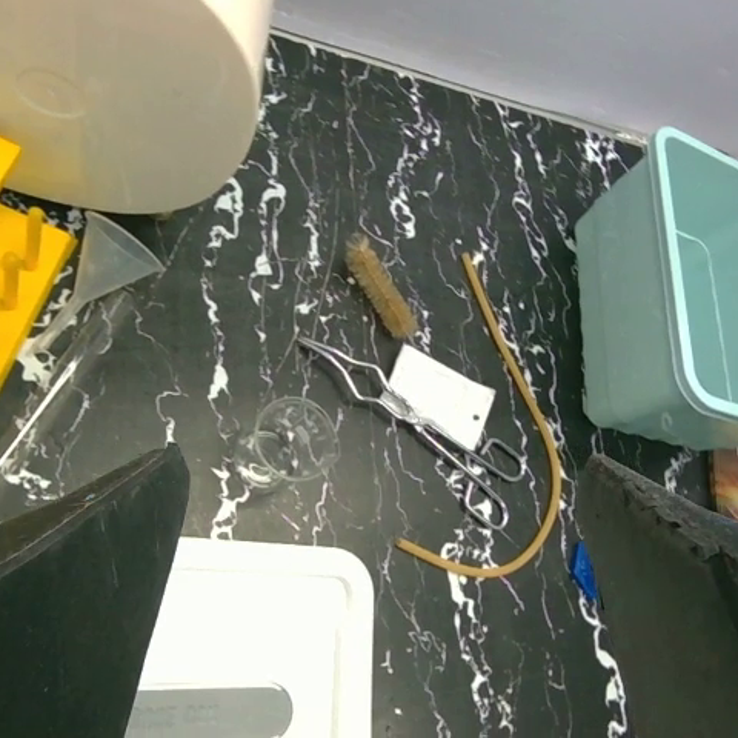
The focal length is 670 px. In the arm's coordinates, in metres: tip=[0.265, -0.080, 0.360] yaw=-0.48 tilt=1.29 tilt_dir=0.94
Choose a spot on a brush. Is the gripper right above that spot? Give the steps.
Brush: pixel (365, 265)
Spot straight below the gripper: (134, 571)
Error right in the picture ≈ 0.151 m
Error up in the picture ≈ 0.259 m
Picture right, in the arm's axes = (cos(yaw), sin(yaw)) = (cos(-0.48), sin(-0.48)) = (0.887, -0.462)
Picture up, in the arm's axes = (-sin(yaw), cos(yaw)) = (0.462, 0.887)
Move = error right * picture right + error up * picture up = 0.151 * (0.887, -0.462) + 0.259 * (0.462, 0.887) = (0.254, 0.160) m
Goal = tip + move = (0.265, -0.080) + (0.254, 0.160) = (0.519, 0.080) m
Length of the move = sqrt(0.254^2 + 0.160^2) = 0.300 m
Lined up (within 0.02 m)? 0.300 >= 0.02, so no
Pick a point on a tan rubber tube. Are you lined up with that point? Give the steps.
Tan rubber tube: pixel (406, 546)
Spot straight below the gripper: (134, 571)
Error right in the picture ≈ 0.201 m
Error up in the picture ≈ 0.028 m
Picture right, in the arm's axes = (cos(yaw), sin(yaw)) = (cos(-0.48), sin(-0.48)) = (0.887, -0.462)
Picture up, in the arm's axes = (-sin(yaw), cos(yaw)) = (0.462, 0.887)
Move = error right * picture right + error up * picture up = 0.201 * (0.887, -0.462) + 0.028 * (0.462, 0.887) = (0.191, -0.068) m
Goal = tip + move = (0.265, -0.080) + (0.191, -0.068) = (0.456, -0.148) m
Length of the move = sqrt(0.191^2 + (-0.068)^2) = 0.203 m
Lined up (within 0.02 m)? 0.203 >= 0.02, so no
